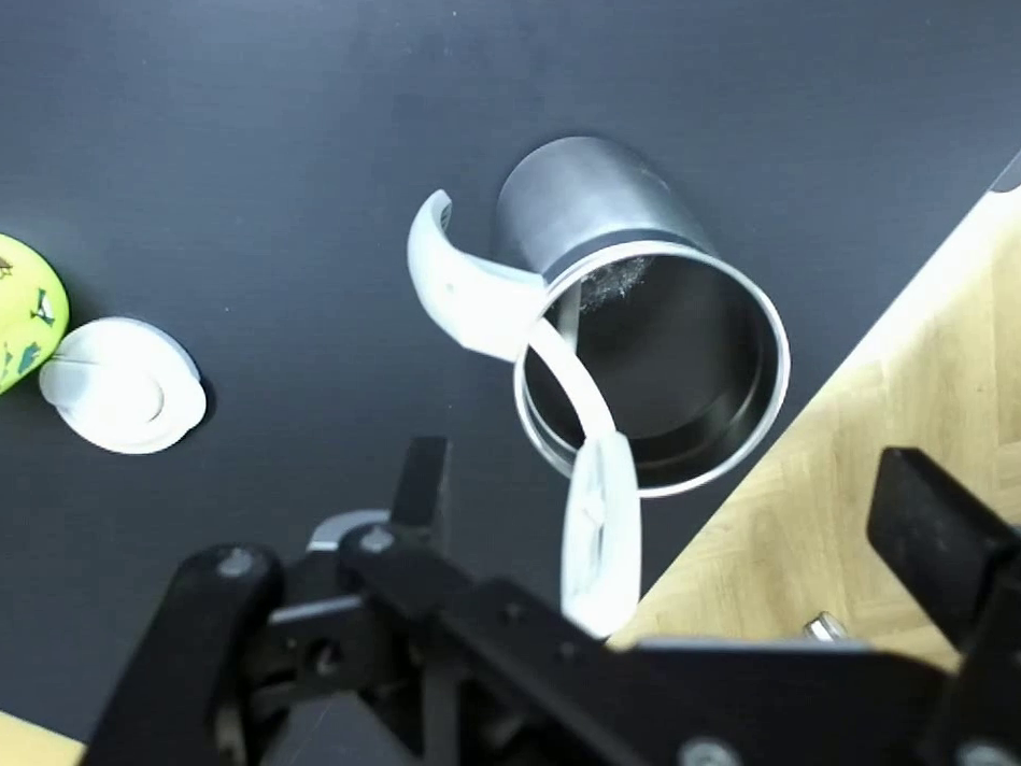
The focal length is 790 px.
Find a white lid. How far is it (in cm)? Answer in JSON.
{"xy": [122, 391], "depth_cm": 47.1}
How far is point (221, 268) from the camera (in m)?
0.459
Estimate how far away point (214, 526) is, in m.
0.528
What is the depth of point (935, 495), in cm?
13.8
